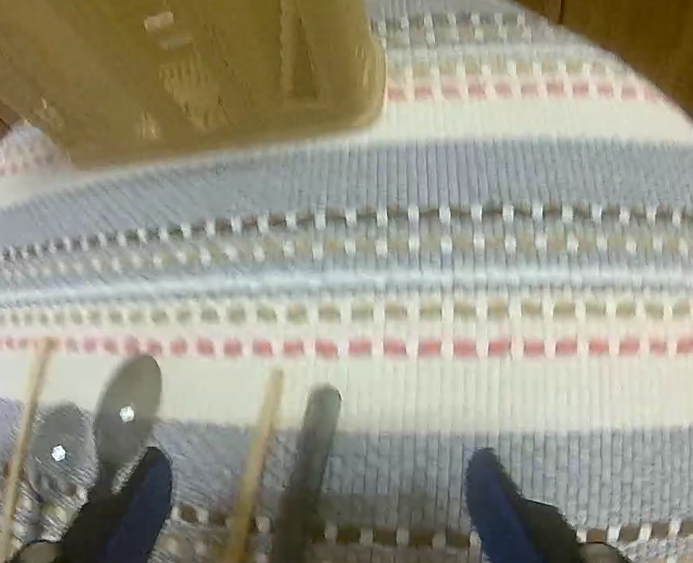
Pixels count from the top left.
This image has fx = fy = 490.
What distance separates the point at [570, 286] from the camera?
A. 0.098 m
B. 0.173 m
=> B
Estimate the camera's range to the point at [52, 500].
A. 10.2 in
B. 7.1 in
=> B
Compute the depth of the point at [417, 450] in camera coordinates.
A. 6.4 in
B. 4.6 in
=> A
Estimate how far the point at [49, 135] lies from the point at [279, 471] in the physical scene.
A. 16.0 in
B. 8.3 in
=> B
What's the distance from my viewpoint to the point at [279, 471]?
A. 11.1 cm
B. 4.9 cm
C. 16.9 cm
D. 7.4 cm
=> C
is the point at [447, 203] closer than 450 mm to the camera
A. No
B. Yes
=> B
